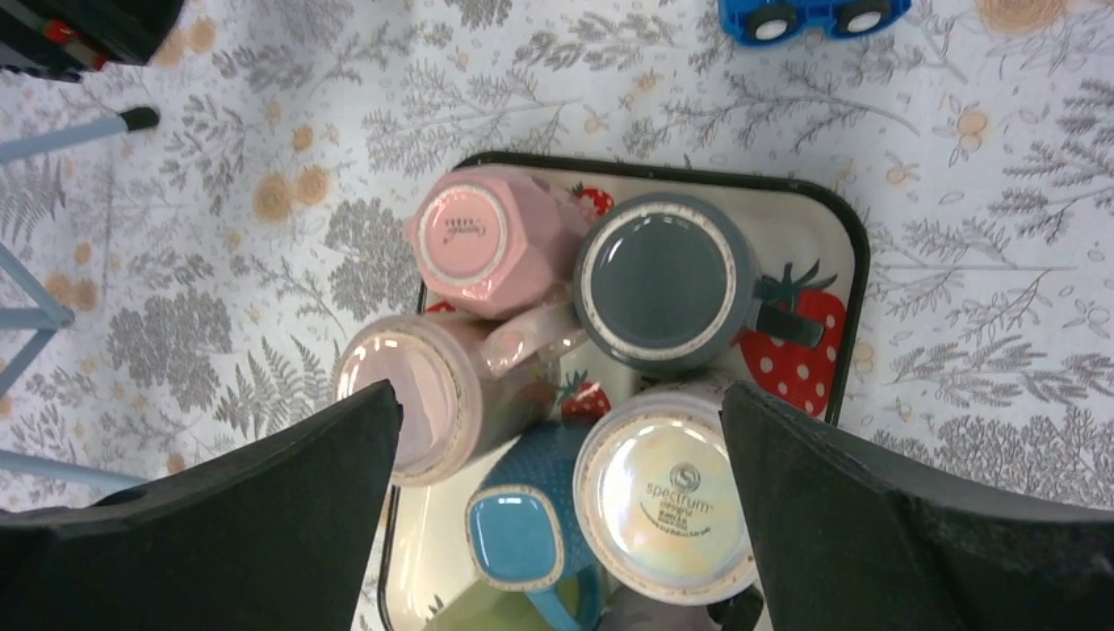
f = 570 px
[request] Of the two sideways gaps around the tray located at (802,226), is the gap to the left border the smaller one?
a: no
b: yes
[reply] a: no
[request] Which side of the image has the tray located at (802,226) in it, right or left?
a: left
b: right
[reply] b: right
